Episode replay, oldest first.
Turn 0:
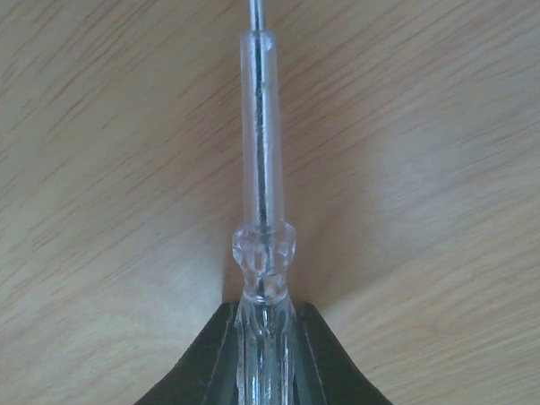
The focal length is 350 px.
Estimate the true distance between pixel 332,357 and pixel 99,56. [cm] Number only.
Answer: 7.1
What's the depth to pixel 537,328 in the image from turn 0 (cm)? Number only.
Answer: 9.8
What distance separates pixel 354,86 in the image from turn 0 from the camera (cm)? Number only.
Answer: 6.8
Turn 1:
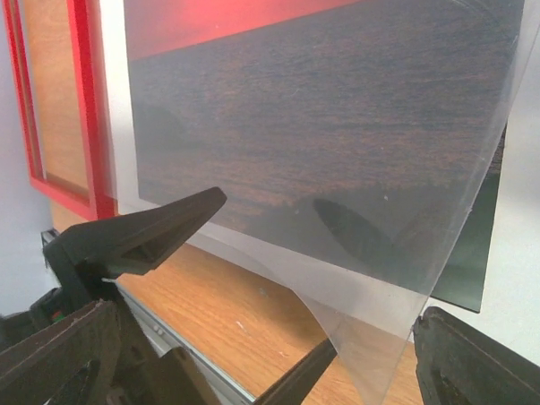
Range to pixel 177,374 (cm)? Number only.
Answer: 18.4
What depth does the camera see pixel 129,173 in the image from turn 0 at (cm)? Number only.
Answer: 7.6
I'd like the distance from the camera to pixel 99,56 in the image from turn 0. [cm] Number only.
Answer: 6.5
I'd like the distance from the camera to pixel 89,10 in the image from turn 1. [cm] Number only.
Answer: 37.2
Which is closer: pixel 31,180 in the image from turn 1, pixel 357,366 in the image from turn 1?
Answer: pixel 357,366 in the image from turn 1
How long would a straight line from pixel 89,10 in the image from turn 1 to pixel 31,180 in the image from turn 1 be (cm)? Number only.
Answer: 40.4
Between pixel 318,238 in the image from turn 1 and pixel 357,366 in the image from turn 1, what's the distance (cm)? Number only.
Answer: 7.7
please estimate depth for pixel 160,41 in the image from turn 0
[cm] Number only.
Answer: 6.4
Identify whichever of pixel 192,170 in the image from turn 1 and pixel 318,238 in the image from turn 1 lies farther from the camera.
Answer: pixel 192,170 in the image from turn 1
